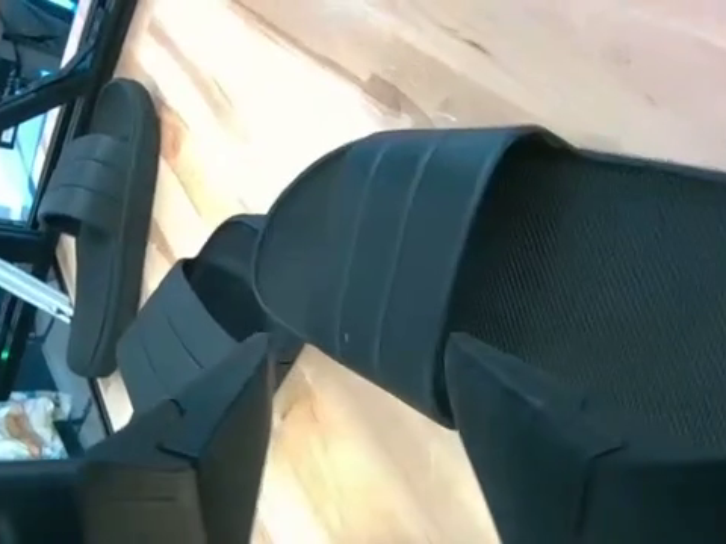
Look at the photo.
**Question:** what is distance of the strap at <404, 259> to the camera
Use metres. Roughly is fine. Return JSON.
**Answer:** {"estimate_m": 0.15}

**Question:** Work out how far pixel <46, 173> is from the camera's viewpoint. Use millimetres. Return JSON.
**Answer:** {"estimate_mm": 588}

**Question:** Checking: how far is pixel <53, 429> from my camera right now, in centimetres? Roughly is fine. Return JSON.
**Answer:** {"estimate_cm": 256}

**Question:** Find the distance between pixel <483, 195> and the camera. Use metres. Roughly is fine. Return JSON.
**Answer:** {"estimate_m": 0.14}

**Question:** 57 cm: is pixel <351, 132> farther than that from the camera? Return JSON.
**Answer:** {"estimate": false}

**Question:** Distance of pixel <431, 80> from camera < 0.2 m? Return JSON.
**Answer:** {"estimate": false}

